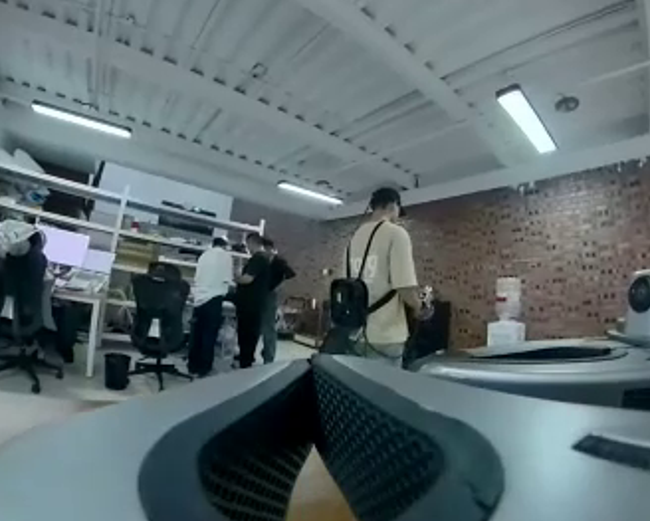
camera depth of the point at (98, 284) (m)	2.33
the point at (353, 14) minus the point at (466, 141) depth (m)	-1.59
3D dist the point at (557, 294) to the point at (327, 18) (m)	3.27
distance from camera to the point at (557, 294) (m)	2.70
